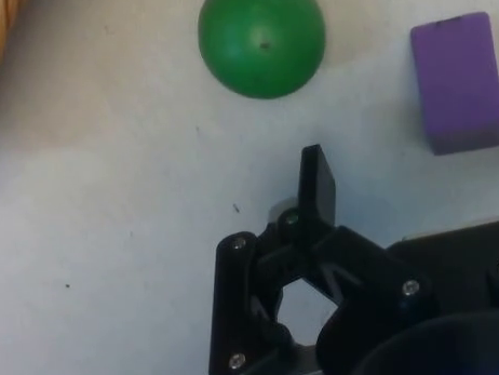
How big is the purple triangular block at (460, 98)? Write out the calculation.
Real span ~ 5.2 cm
Edge pixels: (447, 19), (469, 150)
Apparent span = sqrt((469 - 447)**2 + (150 - 19)**2) = 133 px
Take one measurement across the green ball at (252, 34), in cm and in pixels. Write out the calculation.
Real span ~ 4.3 cm
Edge pixels: (198, 34), (324, 34)
Apparent span = 324 - 198 = 126 px
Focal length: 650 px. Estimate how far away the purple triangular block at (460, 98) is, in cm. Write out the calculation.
Distance = focal length * real span / apparent span = 650 * 5.2 / 133 = 25.4 cm
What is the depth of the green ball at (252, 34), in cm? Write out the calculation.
Distance = focal length * real span / apparent span = 650 * 4.3 / 126 = 22.2 cm
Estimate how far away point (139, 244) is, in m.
0.33
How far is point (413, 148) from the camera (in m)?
0.28
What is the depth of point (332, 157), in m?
0.29
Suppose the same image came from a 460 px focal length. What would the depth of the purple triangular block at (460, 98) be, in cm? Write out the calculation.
Distance = focal length * real span / apparent span = 460 * 5.2 / 133 = 18.0 cm
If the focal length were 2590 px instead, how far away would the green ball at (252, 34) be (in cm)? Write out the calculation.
Distance = focal length * real span / apparent span = 2590 * 4.3 / 126 = 88.4 cm
